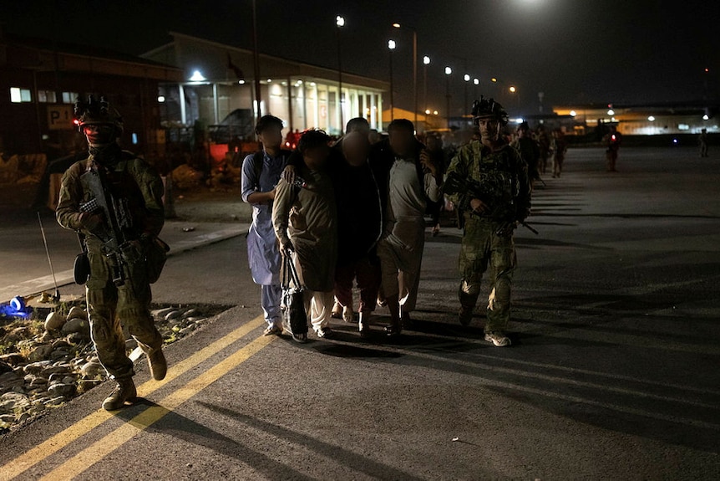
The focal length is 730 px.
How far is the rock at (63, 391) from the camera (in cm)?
522.7
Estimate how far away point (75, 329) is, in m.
6.777
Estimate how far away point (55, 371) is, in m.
5.773
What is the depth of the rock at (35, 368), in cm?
584.4
